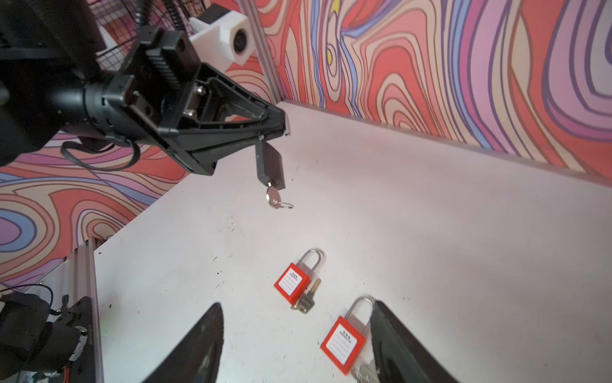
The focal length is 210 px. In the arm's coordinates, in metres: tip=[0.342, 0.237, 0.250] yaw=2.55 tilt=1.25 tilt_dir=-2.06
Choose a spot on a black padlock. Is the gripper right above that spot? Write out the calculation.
Black padlock: pixel (270, 166)
Where the gripper would land: (346, 373)
Error right in the picture ≈ -0.017 m
Error up in the picture ≈ 0.098 m
Picture right, in the arm's axes = (cos(yaw), sin(yaw)) = (cos(2.55), sin(2.55)) = (-0.830, 0.558)
Picture up, in the arm's axes = (-sin(yaw), cos(yaw)) = (-0.558, -0.830)
Move = error right * picture right + error up * picture up = -0.017 * (-0.830, 0.558) + 0.098 * (-0.558, -0.830) = (-0.041, -0.091) m
Goal = tip + move = (0.342, 0.237) + (-0.041, -0.091) = (0.301, 0.146) m
Length of the move = sqrt((-0.041)^2 + (-0.091)^2) = 0.100 m
Lined up (within 0.02 m)? 0.100 >= 0.02, so no
